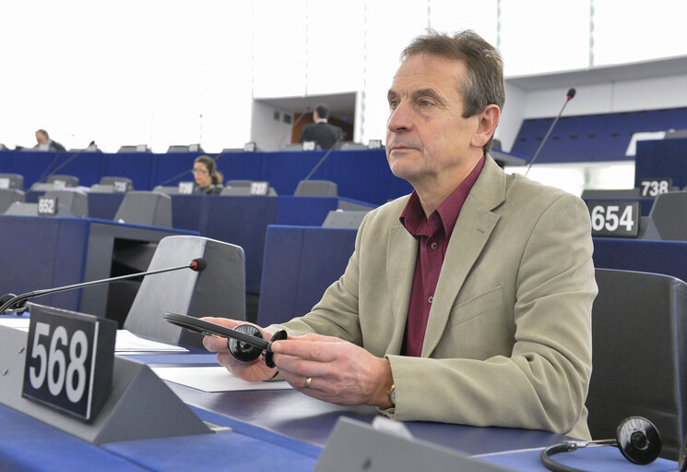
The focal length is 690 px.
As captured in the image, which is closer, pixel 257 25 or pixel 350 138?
pixel 257 25

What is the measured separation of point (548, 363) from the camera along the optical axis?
0.96m

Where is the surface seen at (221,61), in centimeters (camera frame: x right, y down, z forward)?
(-258, -369, 1456)

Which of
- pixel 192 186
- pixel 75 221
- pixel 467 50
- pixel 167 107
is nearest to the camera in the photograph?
pixel 467 50

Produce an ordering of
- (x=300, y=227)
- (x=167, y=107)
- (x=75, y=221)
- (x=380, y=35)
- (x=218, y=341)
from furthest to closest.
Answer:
(x=167, y=107), (x=380, y=35), (x=75, y=221), (x=300, y=227), (x=218, y=341)

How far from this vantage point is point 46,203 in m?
4.25

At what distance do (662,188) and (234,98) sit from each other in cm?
1142

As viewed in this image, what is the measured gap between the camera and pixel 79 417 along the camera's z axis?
67 centimetres

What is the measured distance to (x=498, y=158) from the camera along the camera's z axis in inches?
259

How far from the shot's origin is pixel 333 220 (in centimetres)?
325

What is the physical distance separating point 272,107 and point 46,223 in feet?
38.2

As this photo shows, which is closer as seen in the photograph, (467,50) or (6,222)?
(467,50)

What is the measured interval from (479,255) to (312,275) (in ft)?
4.68

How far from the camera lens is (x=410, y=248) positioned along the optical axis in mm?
1296

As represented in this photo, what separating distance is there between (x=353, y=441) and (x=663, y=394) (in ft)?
3.05

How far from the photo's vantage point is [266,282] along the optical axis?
2.72 m

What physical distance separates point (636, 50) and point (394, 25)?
4164 millimetres

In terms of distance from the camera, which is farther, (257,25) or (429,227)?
(257,25)

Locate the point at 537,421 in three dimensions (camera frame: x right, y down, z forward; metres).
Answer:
(0.26, 0.25, 0.94)

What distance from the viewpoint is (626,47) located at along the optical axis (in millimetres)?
10344

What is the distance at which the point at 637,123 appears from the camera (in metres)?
10.8

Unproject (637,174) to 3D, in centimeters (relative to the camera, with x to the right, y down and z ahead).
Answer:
(255, -54, 595)

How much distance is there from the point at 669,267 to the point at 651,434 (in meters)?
1.23
